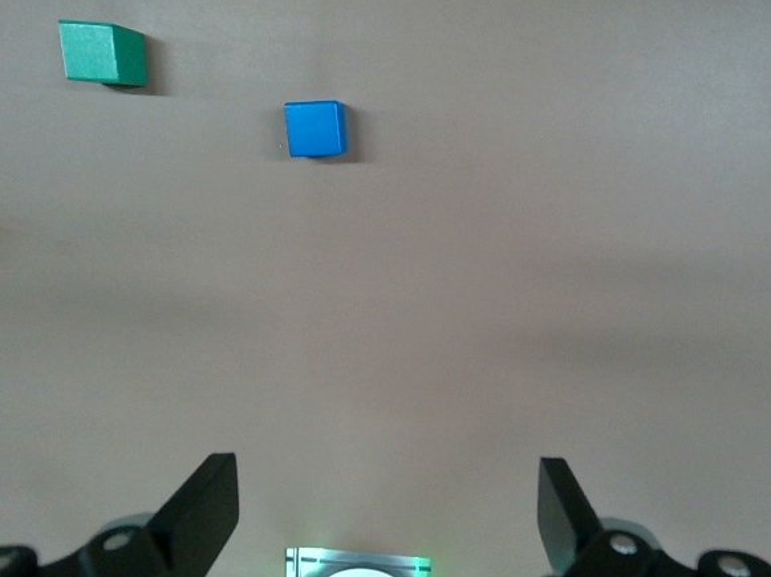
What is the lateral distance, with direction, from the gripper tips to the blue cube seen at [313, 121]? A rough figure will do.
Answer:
9 cm left to line up with the blue cube seen at [313, 121].
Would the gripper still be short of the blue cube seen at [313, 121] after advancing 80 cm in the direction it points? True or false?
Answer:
false
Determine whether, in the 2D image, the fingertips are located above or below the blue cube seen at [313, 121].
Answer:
The fingertips appear below the blue cube seen at [313, 121] in the 2D image.
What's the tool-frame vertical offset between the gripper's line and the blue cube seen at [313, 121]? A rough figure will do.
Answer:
Shift 17 cm up to line up.
